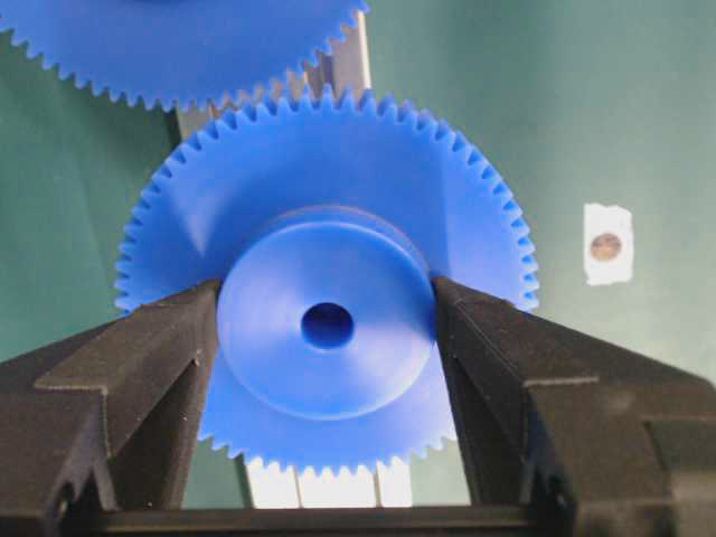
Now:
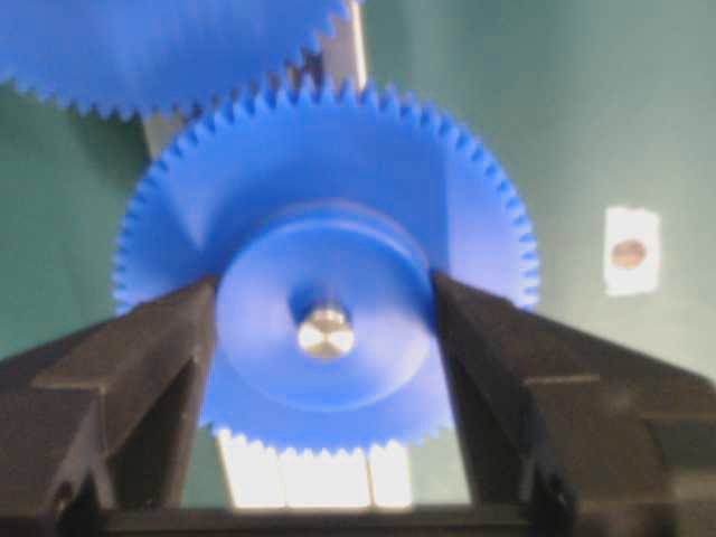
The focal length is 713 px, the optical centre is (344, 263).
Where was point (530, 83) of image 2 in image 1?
[515, 91]
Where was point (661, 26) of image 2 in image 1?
[629, 41]
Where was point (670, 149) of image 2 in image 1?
[640, 151]
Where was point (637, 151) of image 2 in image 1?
[610, 153]
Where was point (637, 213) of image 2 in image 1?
[612, 209]
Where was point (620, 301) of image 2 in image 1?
[599, 291]
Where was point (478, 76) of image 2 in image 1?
[468, 85]
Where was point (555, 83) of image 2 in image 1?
[536, 91]
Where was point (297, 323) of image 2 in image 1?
moved
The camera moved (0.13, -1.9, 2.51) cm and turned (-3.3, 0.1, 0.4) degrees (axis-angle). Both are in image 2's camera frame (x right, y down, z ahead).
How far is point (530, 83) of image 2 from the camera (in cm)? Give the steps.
In image 1: (515, 91)
Lens distortion: small
Corrected for the turn = (515, 91) rotated by (3.3, -0.1, -0.4) degrees = (515, 46)
Parallax in y = 46 - 83 = -37 px
Pixels from centre = 46 - 263 = -217 px
Depth = (focal length * move down - pixels from centre * move ahead) / parallax = (713 * (-1.9) - (-217) * 2.51) / (-37) = (-1354.7 - (-544.67)) / (-37) = -810.03 / (-37) = 21.9 cm
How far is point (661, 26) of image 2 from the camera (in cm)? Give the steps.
In image 1: (629, 41)
Lens distortion: small
Corrected for the turn = (629, 41) rotated by (3.3, -0.1, -0.4) degrees = (632, -7)
Parallax in y = -7 - 26 = -33 px
Pixels from centre = -7 - 263 = -270 px
Depth = (focal length * move down - pixels from centre * move ahead) / parallax = (713 * (-1.9) - (-270) * 2.51) / (-33) = (-1354.7 - (-677.7)) / (-33) = -677 / (-33) = 20.5 cm
